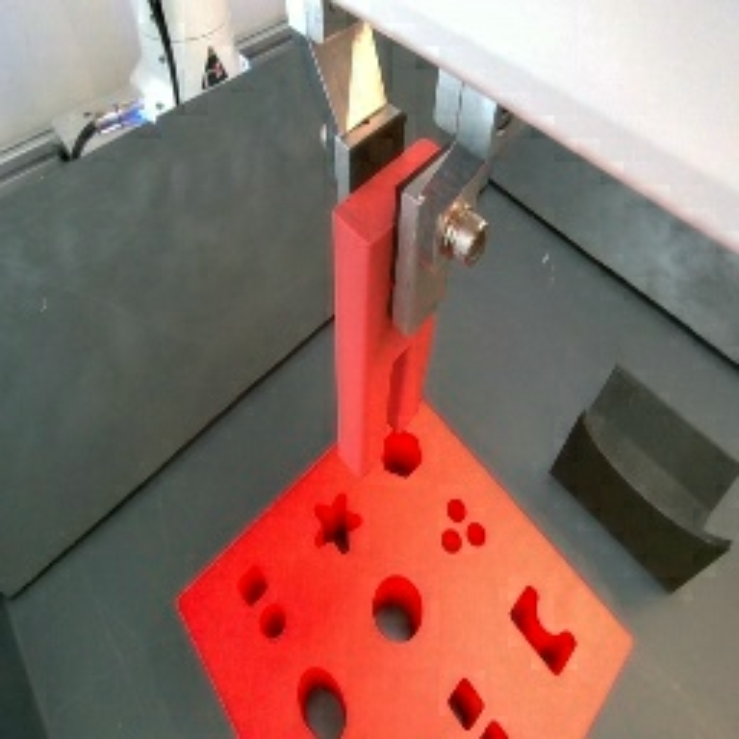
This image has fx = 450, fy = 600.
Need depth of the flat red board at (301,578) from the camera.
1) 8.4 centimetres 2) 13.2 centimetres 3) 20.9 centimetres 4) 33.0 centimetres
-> 4
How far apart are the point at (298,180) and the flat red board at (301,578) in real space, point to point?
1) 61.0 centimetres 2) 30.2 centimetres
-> 2
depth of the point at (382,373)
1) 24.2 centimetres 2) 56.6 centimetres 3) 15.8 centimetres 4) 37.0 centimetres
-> 3
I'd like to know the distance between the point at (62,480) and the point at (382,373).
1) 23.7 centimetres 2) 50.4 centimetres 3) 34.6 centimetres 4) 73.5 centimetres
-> 3
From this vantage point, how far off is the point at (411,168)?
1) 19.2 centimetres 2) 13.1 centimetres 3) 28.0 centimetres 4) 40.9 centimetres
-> 2
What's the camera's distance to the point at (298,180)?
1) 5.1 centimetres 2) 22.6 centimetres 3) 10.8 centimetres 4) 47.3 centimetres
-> 4
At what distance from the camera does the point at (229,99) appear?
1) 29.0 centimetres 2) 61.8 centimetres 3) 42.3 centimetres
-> 3
